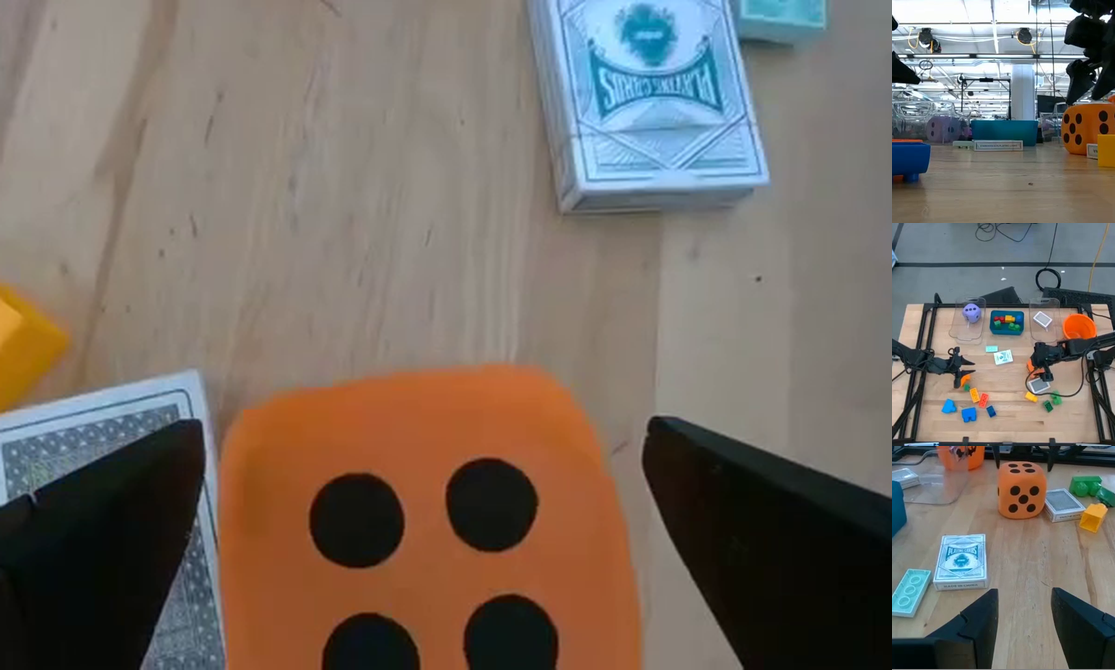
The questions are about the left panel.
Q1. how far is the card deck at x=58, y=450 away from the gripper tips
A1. approx. 114 mm

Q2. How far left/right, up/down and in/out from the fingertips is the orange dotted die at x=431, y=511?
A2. 1 mm to the right, 12 mm down, 5 mm back

